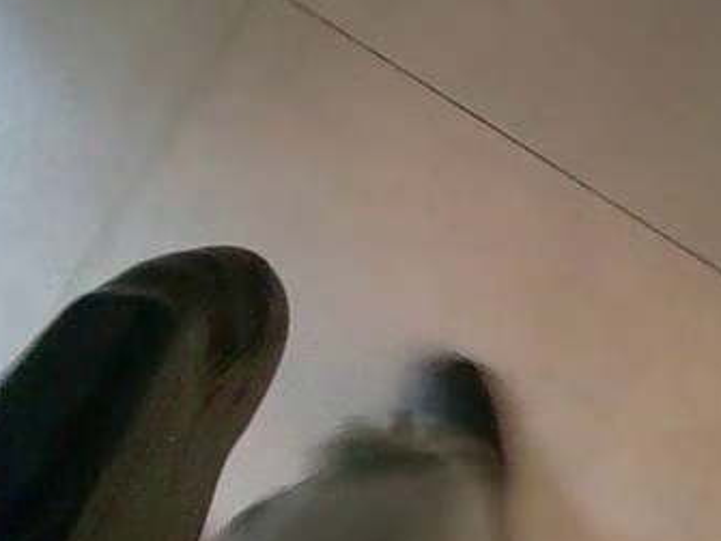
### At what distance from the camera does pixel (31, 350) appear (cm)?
around 7.5 centimetres

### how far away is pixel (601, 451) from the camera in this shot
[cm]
around 62.1 centimetres

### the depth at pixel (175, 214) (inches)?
around 26.8 inches

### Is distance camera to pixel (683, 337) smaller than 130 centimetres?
yes

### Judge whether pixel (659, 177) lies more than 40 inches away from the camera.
no

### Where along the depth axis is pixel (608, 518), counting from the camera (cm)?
around 62.3 centimetres

